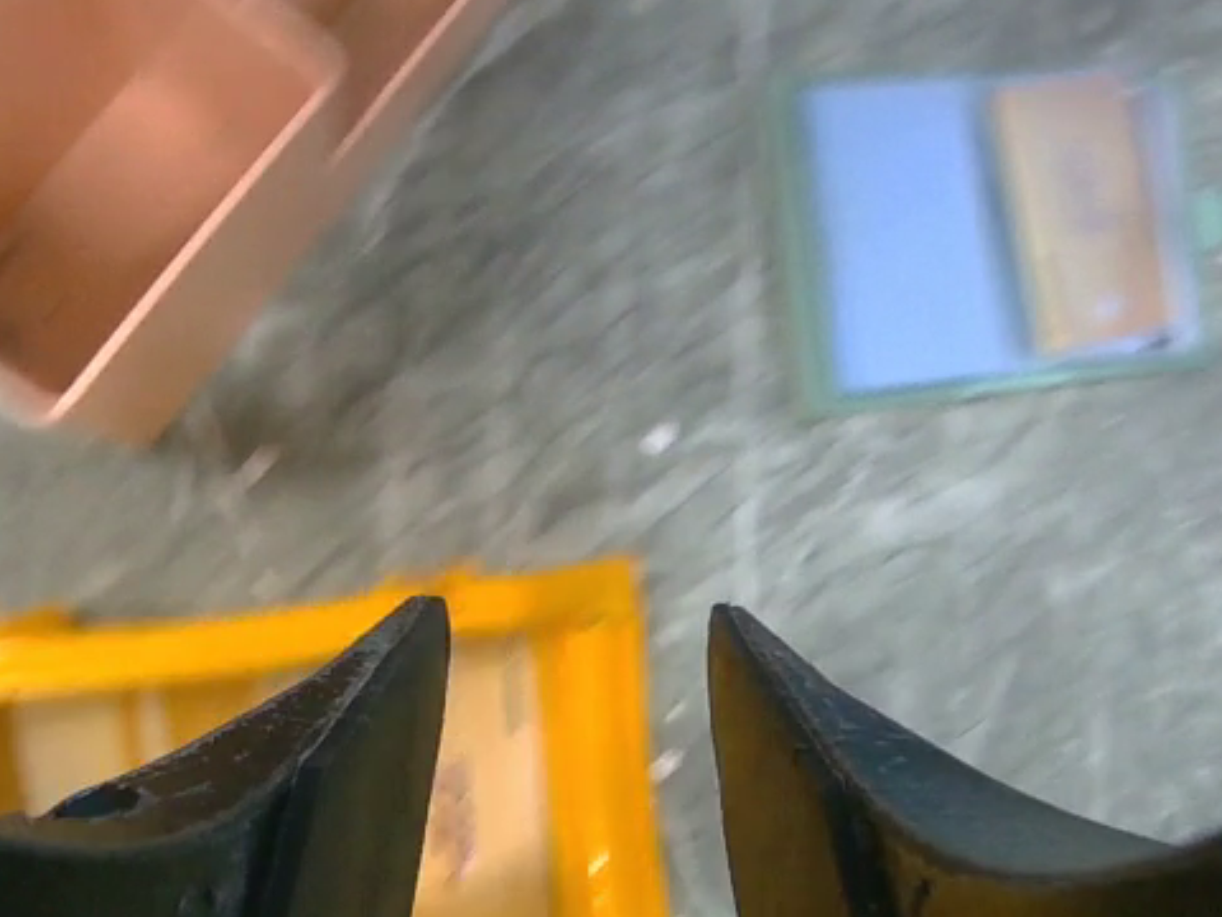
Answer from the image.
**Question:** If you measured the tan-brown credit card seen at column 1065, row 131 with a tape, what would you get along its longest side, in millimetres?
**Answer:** 92 mm.

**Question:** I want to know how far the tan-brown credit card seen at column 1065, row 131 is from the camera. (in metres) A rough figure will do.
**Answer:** 0.32 m.

